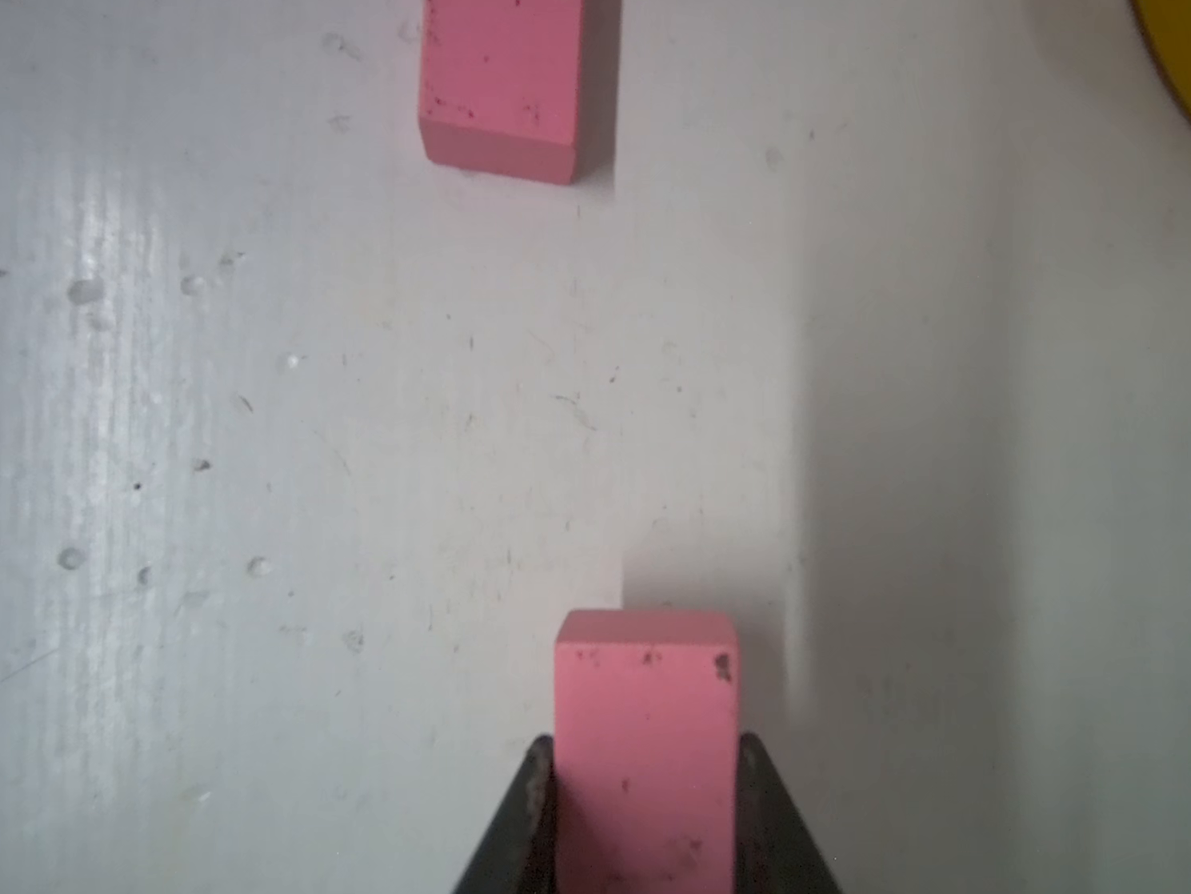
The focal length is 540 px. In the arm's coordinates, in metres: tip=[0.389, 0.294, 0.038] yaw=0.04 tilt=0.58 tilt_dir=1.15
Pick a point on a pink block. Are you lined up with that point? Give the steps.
Pink block: pixel (647, 670)
Going straight down, the gripper lands at: (649, 763)
Error right in the image: about -0.004 m
Error up in the image: about 0.019 m
Image right, in the arm's axes = (cos(yaw), sin(yaw)) = (cos(0.04), sin(0.04)) = (0.999, 0.040)
Image up, in the arm's axes = (-sin(yaw), cos(yaw)) = (-0.040, 0.999)
Move = error right * image right + error up * image up = -0.004 * (0.999, 0.040) + 0.019 * (-0.040, 0.999) = (-0.005, 0.019) m
Goal = tip + move = (0.389, 0.294) + (-0.005, 0.019) = (0.384, 0.313) m
Length of the move = sqrt((-0.005)^2 + 0.019^2) = 0.01965 m
Lined up (within 0.02 m)? 0.01965 < 0.02, so yes
